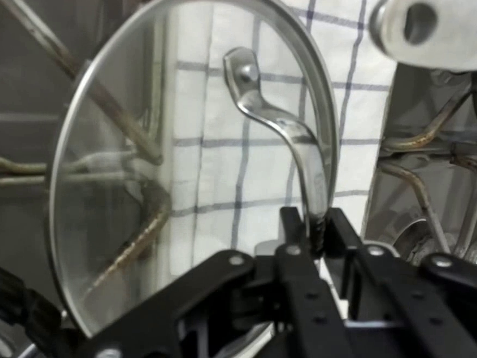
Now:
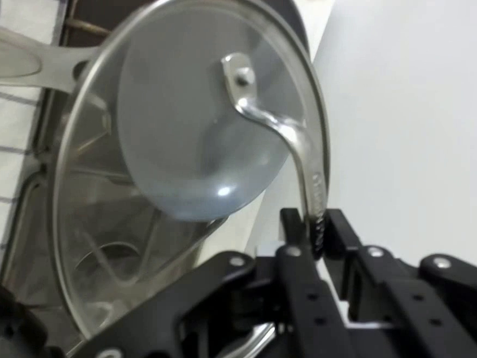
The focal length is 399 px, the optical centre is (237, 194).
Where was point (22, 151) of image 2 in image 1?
[377, 141]
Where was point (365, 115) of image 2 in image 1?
out of view
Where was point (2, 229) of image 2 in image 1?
[359, 219]
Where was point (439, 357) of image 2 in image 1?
on the gripper
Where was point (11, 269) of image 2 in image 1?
hidden
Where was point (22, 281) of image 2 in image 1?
hidden
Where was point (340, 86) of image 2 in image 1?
out of view
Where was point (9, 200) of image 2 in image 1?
[365, 189]
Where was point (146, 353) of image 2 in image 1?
on the gripper
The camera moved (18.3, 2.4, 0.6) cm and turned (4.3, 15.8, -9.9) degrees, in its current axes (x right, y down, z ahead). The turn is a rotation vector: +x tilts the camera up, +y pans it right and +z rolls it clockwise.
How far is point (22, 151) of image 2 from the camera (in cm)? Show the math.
Match in image 1: (377, 141)
Lens distortion: small
Corrected for the turn = (377, 141) rotated by (-4.3, -15.8, 9.9) degrees = (266, 188)
Parallax in x = 266 - 22 = 244 px
Pixels from centre = 266 - 237 = 29 px
Depth = (focal length * move right - pixels from centre * move ahead) / parallax = (399 * 18.3 - 29 * 0.6) / 244 = (7301.7 - 17.4) / 244 = 7284.3 / 244 = 29.9 cm
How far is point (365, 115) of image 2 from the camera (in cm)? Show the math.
Match in image 1: out of view, so can't triangulate
Depth ~ 49.6 cm
